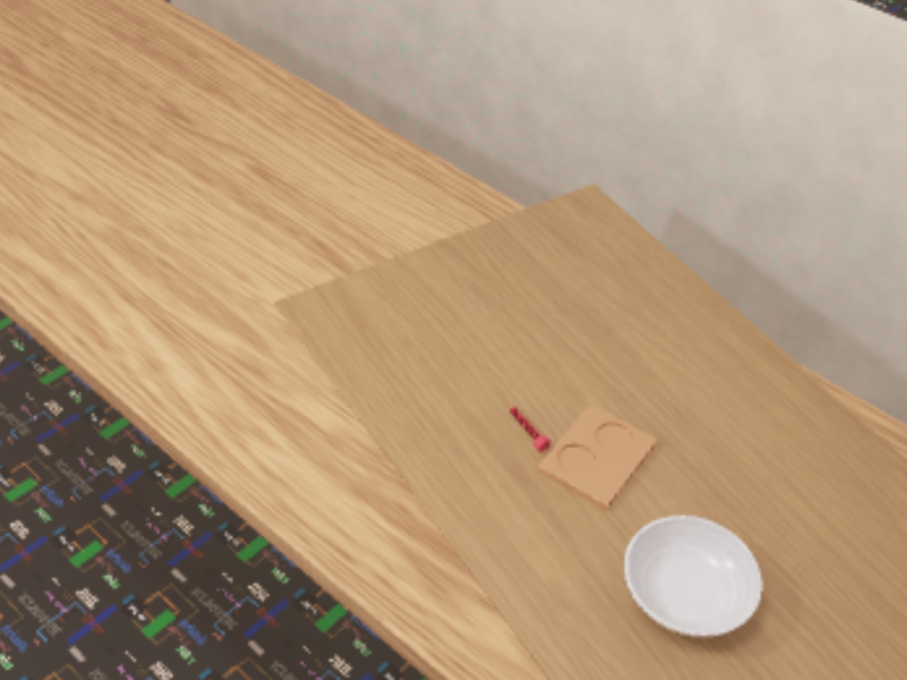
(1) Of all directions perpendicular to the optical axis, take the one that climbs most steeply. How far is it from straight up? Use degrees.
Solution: 45°.
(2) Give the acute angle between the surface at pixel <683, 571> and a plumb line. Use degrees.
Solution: 89°.
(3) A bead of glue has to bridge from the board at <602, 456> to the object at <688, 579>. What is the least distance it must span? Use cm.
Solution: 4.8 cm.
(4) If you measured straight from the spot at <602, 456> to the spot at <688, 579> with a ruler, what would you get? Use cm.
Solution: 14.1 cm.
